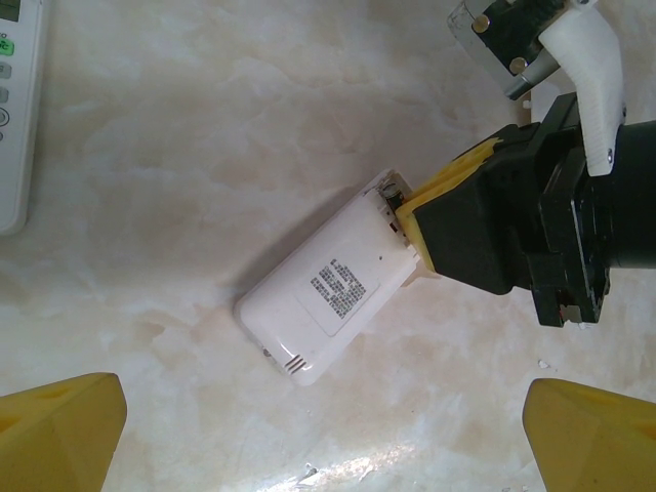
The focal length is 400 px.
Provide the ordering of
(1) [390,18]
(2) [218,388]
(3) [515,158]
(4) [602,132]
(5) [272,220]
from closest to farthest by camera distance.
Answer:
(4) [602,132] < (3) [515,158] < (2) [218,388] < (5) [272,220] < (1) [390,18]

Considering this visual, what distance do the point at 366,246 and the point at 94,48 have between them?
0.165 m

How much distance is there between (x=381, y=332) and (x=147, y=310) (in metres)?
0.126

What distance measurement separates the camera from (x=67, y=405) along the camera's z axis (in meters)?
0.074

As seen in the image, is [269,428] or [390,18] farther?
[390,18]

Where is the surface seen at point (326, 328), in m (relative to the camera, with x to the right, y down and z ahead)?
(0.003, 0.039, 0.201)

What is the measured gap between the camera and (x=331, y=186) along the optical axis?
0.232 metres

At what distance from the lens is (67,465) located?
0.245 feet

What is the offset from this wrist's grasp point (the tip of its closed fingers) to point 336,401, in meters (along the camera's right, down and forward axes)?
(0.008, 0.048, 0.123)

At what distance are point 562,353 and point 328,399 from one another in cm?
18.4

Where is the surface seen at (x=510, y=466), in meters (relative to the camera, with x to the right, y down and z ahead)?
(0.122, 0.140, 0.257)

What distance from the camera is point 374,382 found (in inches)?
8.94

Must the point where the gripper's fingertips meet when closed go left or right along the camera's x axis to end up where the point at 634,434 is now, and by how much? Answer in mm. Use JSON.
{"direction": "right", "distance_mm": 51}

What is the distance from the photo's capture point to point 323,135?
233 mm

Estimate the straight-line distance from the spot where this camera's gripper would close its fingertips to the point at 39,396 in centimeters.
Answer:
5.8

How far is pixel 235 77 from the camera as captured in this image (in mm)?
217

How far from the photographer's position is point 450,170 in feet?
0.680

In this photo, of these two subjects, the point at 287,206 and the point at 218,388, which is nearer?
the point at 218,388

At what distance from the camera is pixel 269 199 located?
8.50 inches

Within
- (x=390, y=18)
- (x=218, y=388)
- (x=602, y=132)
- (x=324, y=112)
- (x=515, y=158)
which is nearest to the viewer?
(x=602, y=132)

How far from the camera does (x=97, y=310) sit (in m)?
0.178

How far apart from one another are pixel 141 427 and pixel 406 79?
0.249 m

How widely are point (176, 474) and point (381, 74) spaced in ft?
0.817

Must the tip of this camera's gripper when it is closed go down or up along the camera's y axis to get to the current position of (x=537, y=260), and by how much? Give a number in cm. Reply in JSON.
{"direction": "up", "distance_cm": 3.0}

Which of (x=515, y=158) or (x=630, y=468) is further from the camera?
(x=515, y=158)

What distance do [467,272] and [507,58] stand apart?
0.092 meters

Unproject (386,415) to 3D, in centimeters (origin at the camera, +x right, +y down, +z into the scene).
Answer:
(3.7, 9.4, 22.7)
